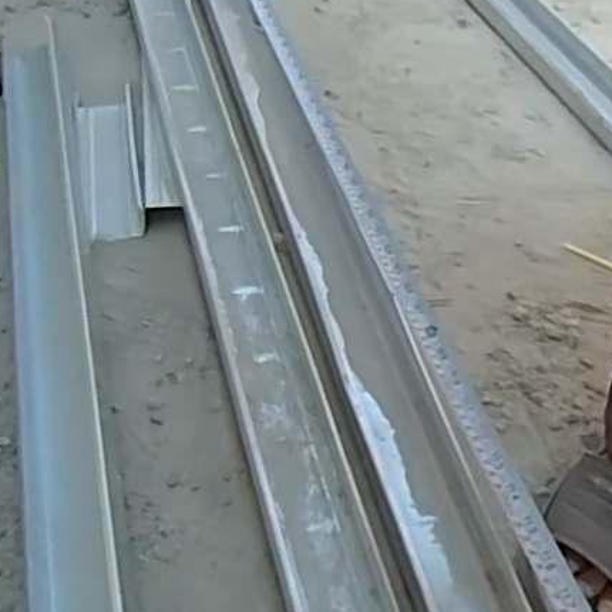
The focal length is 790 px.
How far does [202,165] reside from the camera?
0.955m

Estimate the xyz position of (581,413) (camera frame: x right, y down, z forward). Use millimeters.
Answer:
(265, 104, 768)

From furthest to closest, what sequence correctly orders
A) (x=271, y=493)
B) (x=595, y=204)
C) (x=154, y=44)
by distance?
1. (x=154, y=44)
2. (x=595, y=204)
3. (x=271, y=493)

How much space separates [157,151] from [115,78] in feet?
0.747

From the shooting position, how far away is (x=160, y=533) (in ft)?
2.250

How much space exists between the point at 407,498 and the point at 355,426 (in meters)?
0.079

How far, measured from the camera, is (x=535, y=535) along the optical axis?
0.514 metres

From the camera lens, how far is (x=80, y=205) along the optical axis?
92.6cm

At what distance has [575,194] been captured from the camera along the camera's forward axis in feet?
3.208

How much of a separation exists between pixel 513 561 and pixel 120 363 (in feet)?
1.359

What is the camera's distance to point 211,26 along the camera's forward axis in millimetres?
1160

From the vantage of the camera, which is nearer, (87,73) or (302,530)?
(302,530)

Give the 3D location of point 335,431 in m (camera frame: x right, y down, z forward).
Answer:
(0.026, 0.112, 0.705)

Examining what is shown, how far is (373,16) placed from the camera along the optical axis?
1.239m

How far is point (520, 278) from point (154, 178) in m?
0.438

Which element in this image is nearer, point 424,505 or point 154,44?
point 424,505

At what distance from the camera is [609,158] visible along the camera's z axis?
101.1 cm

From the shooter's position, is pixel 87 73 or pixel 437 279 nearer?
pixel 437 279

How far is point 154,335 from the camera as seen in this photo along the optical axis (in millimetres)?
833

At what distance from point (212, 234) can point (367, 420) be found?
0.924 ft

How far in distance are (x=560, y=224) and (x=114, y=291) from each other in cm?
52.1

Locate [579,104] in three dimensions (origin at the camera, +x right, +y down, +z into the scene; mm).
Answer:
(370, -272, 1076)

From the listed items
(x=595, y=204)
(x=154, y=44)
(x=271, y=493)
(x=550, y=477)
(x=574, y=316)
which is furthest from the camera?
(x=154, y=44)
